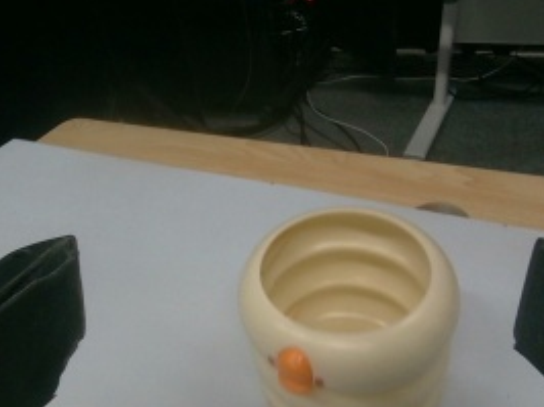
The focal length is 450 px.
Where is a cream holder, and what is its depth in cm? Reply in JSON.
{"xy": [348, 297], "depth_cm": 25.9}
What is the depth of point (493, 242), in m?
0.33
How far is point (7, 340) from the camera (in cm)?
6.5
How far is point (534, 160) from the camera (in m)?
1.37
